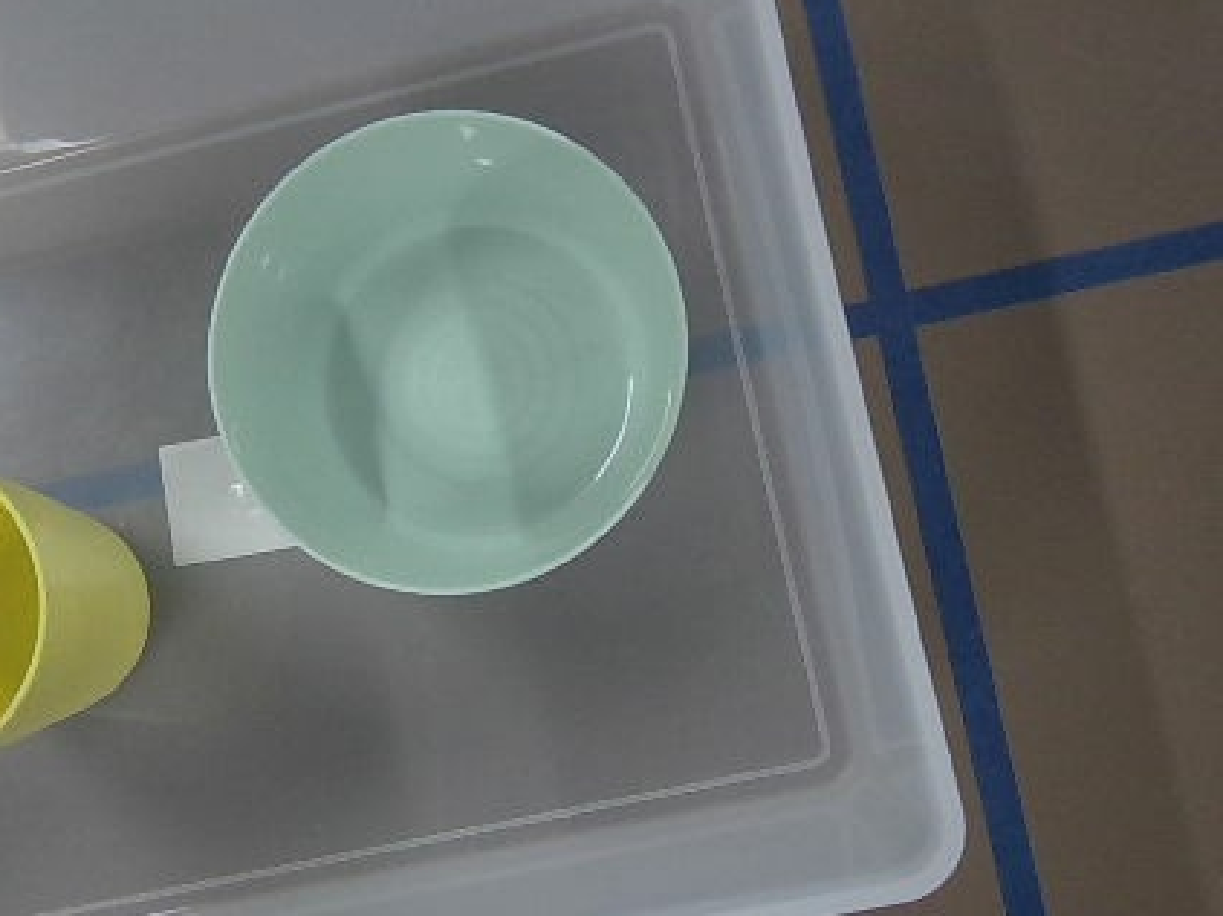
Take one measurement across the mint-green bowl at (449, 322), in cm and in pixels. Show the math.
Real size ≈ 12.0 cm
Edge pixels: (281, 520), (621, 181)
Size in the image = sqrt((621 - 281)^2 + (520 - 181)^2) = 480 px
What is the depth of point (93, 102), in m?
0.369
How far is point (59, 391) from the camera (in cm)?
38.9
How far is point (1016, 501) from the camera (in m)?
0.359
